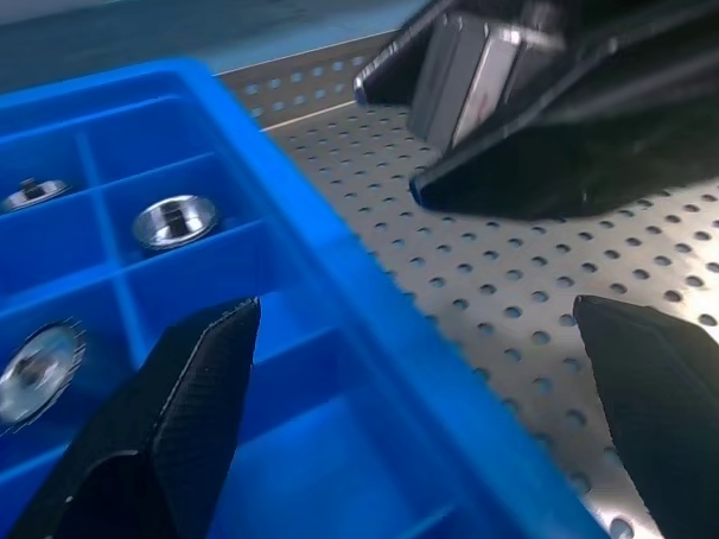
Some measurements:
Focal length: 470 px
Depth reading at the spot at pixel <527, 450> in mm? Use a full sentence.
Seen from the camera, the spot at pixel <527, 450> lies at a depth of 92 mm.
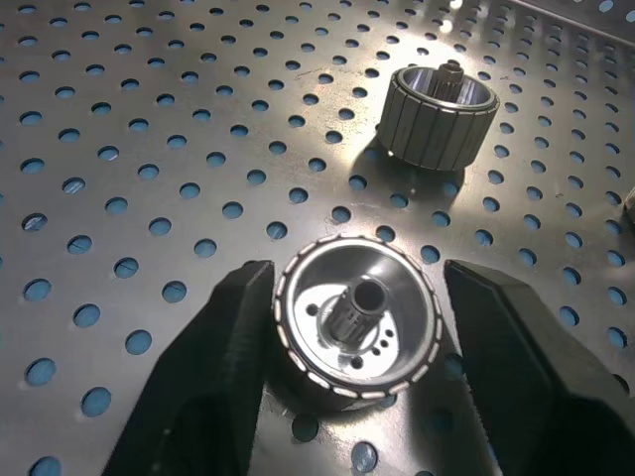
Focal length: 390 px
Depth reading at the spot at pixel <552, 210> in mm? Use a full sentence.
Seen from the camera, the spot at pixel <552, 210> lies at a depth of 141 mm.
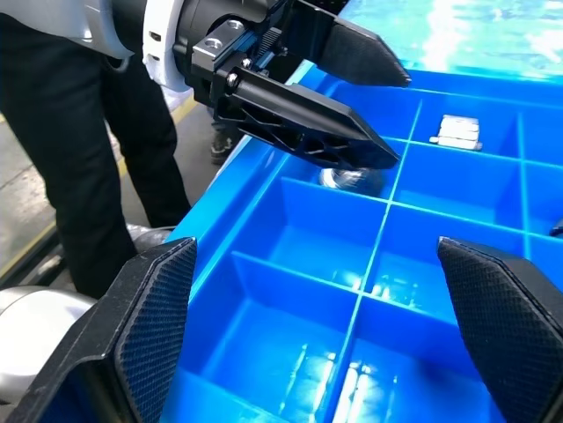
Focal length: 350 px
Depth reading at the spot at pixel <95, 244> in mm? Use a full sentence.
Seen from the camera, the spot at pixel <95, 244> lies at a depth of 720 mm.
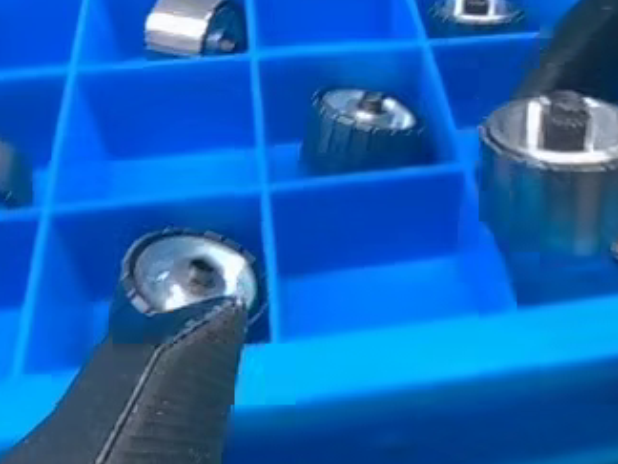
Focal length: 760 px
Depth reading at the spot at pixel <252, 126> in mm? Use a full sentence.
Seen from the camera, the spot at pixel <252, 126> lies at a depth of 241 mm.
